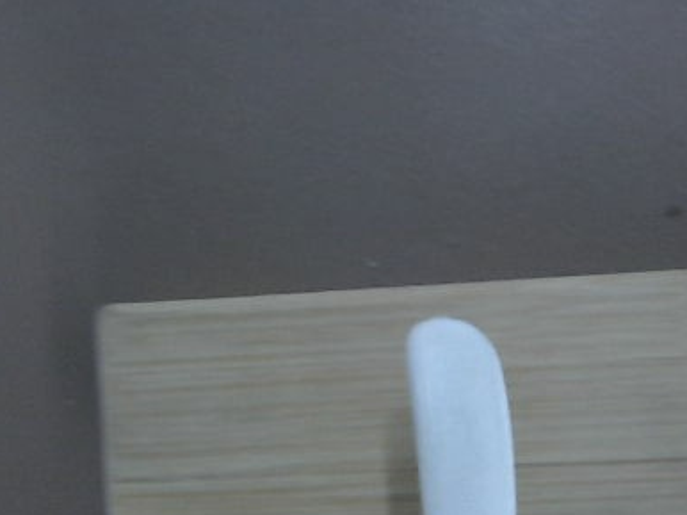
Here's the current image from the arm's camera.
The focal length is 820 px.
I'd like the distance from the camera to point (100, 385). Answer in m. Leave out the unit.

0.200

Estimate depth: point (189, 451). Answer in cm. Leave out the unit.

19.4

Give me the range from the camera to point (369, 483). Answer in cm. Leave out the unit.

18.8

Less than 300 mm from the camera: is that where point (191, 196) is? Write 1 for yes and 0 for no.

1

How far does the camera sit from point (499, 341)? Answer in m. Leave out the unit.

0.187

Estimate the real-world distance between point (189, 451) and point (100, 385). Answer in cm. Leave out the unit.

2.7

